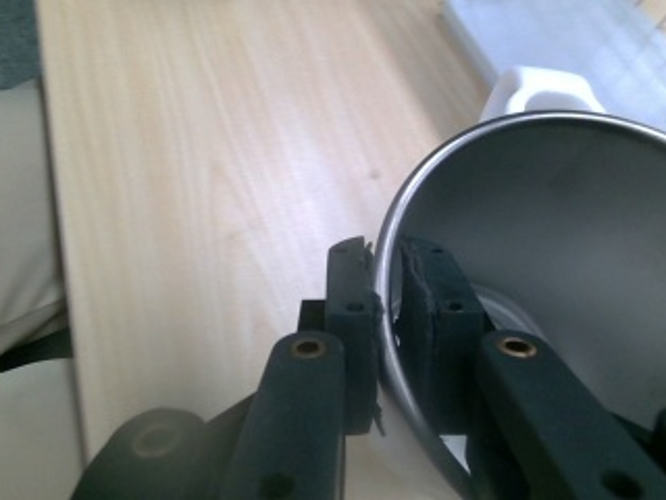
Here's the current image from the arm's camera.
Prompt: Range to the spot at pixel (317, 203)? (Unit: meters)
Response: ~0.23 m.

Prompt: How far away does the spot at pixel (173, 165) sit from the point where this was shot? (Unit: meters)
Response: ~0.23 m.

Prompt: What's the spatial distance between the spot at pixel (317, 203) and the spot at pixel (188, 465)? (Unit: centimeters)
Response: ~18 cm.

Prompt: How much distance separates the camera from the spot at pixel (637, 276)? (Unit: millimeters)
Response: ~145 mm.

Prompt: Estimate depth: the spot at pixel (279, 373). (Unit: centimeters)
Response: ~6 cm.

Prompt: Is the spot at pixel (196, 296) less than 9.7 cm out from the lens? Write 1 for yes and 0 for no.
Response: 0

